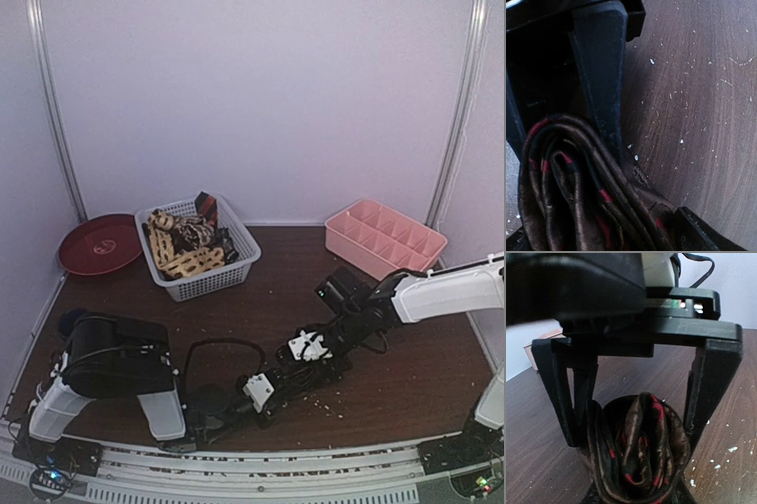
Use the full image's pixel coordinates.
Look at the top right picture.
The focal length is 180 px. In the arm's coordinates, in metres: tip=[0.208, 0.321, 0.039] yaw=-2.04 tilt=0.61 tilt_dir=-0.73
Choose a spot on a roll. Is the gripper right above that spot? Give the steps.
Roll: at (577, 204)
Where the gripper would land: (613, 219)
Offset right in the image ≈ -0.019 m
Offset up in the image ≈ 0.020 m
Image right, in the arm's axes = (cos(yaw), sin(yaw)) = (cos(-2.04), sin(-2.04)) = (-0.452, -0.892)
Image up, in the arm's axes = (-sin(yaw), cos(yaw)) = (0.892, -0.452)
Move = offset right × image right + offset up × image up = -0.019 × (-0.452, -0.892) + 0.020 × (0.892, -0.452) = (0.026, 0.008) m
Goal = tip + move = (0.208, 0.321) + (0.026, 0.008) = (0.234, 0.329) m
Distance to move = √(0.026² + 0.008²) = 0.027 m
Lined up (within 0.02 m)? 0.027 ≥ 0.02, so no
